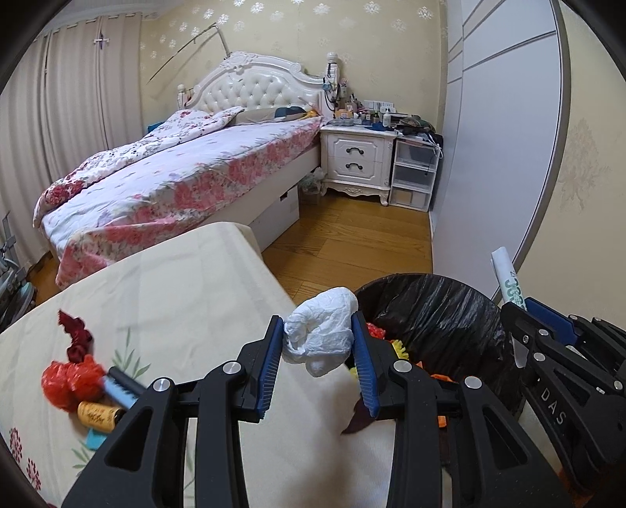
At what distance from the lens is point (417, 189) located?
1.600 metres

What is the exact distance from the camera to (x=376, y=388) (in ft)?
0.222

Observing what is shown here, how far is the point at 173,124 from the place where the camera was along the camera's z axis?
1.750 m

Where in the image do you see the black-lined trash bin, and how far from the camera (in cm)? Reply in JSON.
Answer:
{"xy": [442, 309], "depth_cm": 31.3}

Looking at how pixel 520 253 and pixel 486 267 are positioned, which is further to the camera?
pixel 486 267

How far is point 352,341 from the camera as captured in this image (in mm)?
102

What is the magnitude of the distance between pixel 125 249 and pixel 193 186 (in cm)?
32.6

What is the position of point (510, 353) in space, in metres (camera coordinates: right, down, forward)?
(0.260, 0.121, 0.226)

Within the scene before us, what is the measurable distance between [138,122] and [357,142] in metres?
2.726

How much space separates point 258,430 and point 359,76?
2193 millimetres

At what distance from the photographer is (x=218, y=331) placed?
0.614 ft

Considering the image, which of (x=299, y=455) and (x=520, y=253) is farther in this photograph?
(x=520, y=253)

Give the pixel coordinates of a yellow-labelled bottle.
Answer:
(98, 415)

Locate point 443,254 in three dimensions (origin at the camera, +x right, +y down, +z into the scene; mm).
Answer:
(591, -40, 1005)

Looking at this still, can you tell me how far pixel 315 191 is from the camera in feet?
5.155

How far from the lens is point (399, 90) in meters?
1.485

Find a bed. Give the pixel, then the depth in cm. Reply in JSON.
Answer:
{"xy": [175, 172], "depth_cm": 66.0}

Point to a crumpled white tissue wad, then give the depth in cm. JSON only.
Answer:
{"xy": [323, 336], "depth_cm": 10.3}

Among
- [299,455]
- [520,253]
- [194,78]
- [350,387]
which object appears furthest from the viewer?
[194,78]

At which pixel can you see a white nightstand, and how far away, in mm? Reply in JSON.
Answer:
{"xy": [358, 158], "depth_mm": 1574}

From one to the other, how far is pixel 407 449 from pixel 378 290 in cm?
29.9

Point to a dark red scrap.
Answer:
[76, 338]

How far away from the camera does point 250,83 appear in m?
1.707
